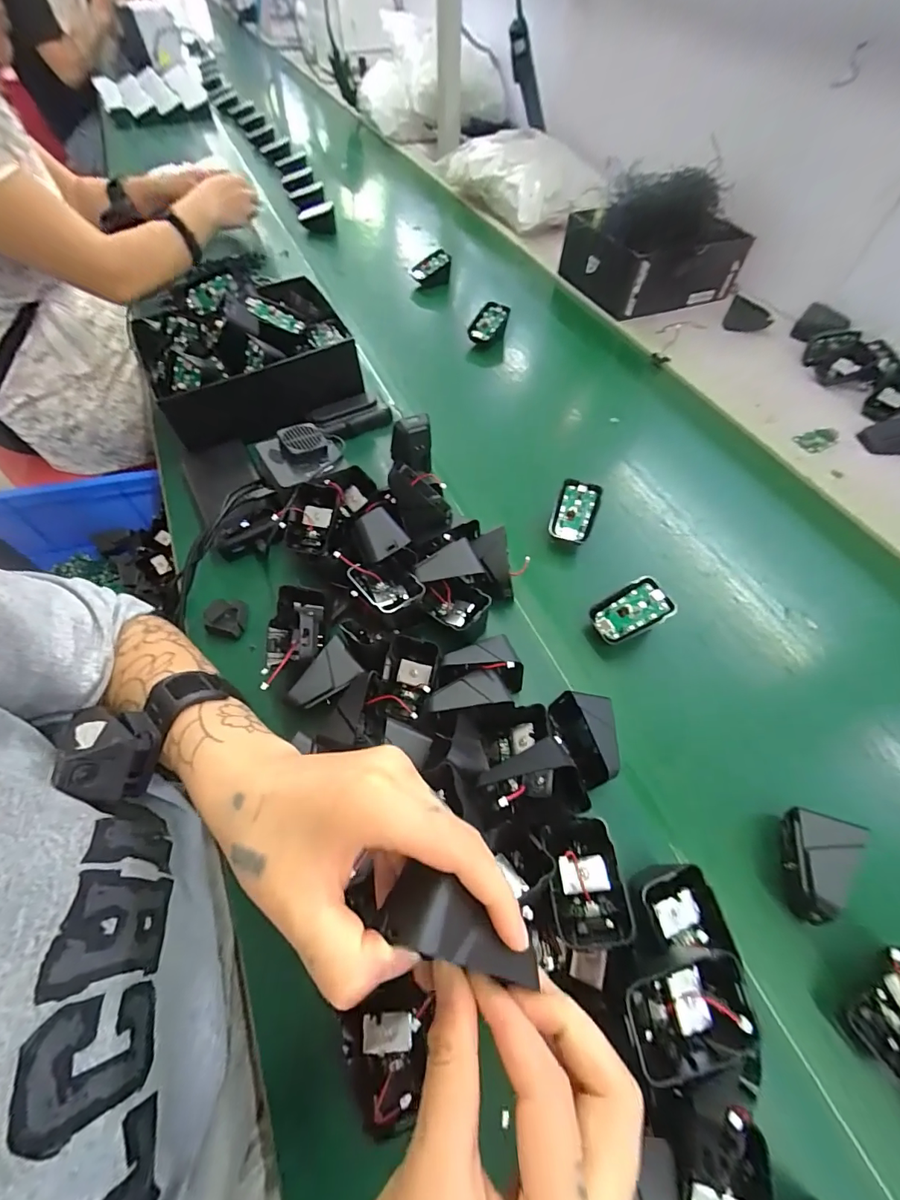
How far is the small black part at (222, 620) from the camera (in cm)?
42.6
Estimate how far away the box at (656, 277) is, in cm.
77.7
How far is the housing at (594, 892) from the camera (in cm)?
28.2
